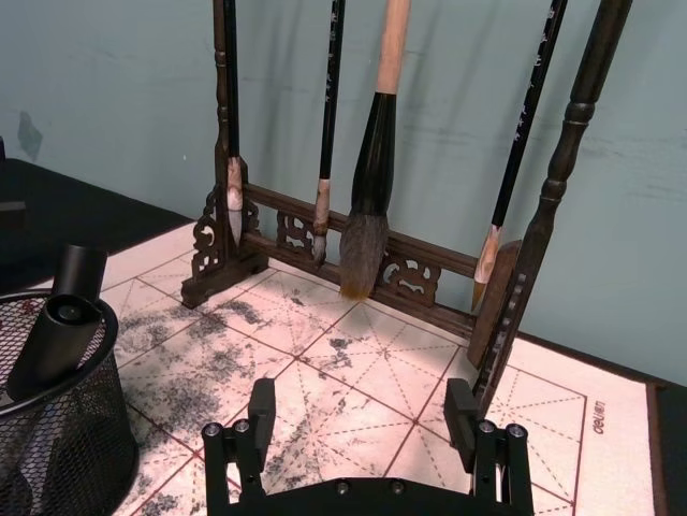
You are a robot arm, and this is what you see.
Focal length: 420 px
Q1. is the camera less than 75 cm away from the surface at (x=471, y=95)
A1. yes

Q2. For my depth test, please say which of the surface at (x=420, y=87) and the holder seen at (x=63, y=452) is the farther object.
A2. surface at (x=420, y=87)

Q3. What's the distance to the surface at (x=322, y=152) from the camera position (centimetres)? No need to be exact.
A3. 29

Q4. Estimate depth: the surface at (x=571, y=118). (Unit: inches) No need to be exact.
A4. 8

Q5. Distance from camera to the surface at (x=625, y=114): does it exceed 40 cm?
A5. no

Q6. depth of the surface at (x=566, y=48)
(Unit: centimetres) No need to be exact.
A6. 31

